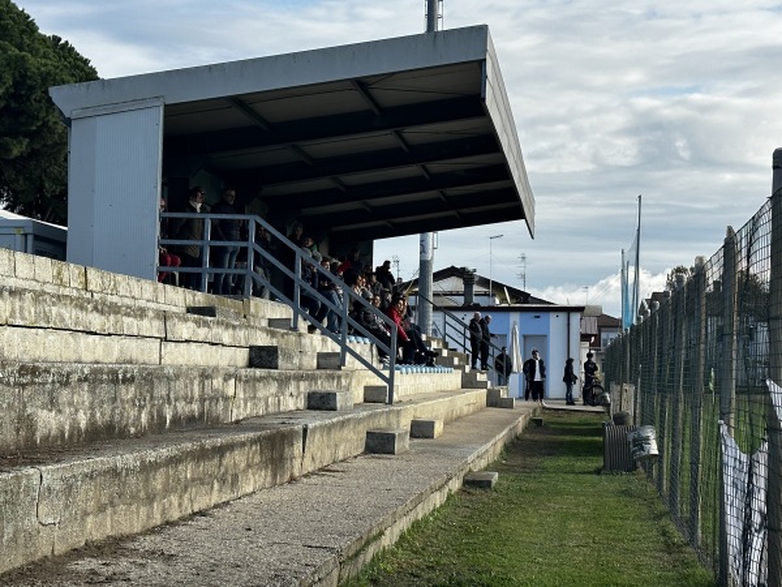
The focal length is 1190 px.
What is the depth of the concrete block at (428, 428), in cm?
1317.2
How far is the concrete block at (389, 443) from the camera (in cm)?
1074.2
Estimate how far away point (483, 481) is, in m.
10.92
